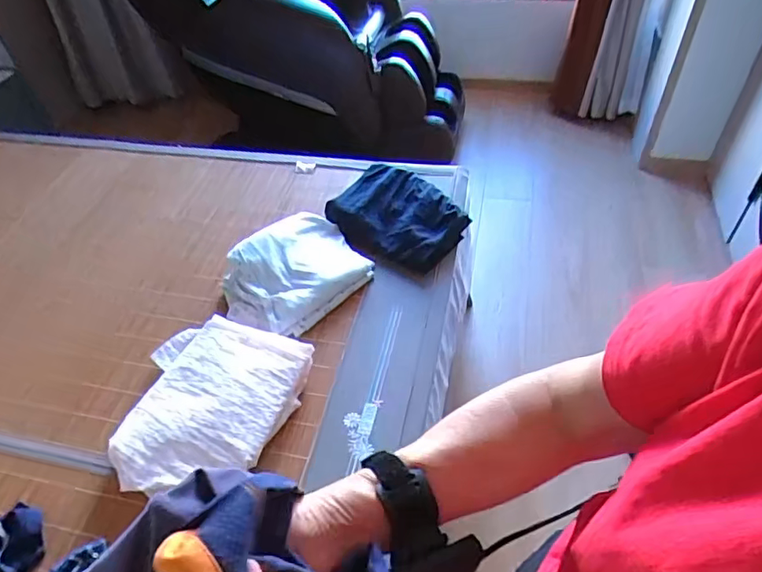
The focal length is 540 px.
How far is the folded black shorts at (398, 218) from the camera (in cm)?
120.3
